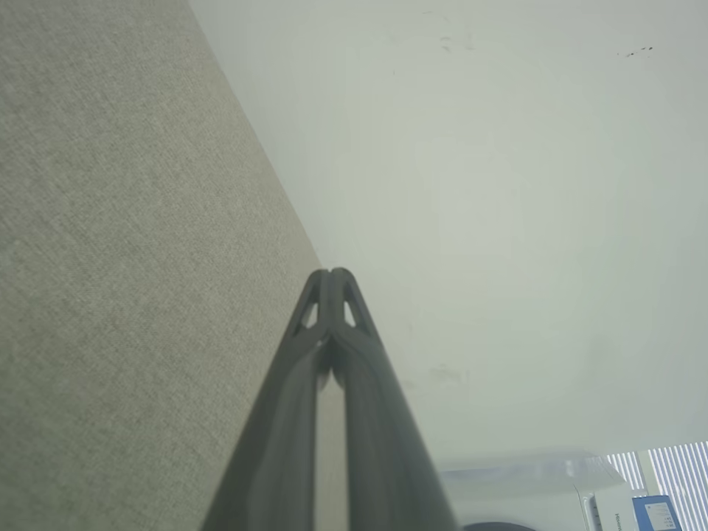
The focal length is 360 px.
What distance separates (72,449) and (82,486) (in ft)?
0.051

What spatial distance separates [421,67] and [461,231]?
0.291m

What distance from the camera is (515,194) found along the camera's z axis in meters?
0.633

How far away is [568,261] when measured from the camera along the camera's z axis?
2.326 ft

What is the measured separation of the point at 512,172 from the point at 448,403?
2.121 ft

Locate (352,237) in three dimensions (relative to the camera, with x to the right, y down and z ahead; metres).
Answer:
(-0.003, -0.054, 0.695)

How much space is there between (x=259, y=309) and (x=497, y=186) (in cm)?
49.0

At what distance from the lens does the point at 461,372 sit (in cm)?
91.1

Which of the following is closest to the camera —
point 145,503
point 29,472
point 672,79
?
point 29,472

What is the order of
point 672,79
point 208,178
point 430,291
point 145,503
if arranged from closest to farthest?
point 145,503 → point 208,178 → point 672,79 → point 430,291

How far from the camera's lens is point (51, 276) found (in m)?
0.146

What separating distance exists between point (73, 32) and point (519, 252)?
705mm

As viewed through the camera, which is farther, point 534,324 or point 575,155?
point 534,324

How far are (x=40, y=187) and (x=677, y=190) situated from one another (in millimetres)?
829

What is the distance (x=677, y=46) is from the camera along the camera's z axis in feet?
1.586

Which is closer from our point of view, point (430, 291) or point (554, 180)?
point (554, 180)

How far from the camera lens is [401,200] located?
2.114 ft

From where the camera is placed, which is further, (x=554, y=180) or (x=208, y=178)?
(x=554, y=180)

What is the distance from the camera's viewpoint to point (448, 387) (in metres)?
0.948

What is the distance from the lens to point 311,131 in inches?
22.78

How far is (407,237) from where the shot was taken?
0.689 m

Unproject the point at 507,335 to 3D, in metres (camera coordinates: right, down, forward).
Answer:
(0.343, 0.155, 0.834)

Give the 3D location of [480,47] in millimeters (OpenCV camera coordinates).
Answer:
(178, -307, 503)
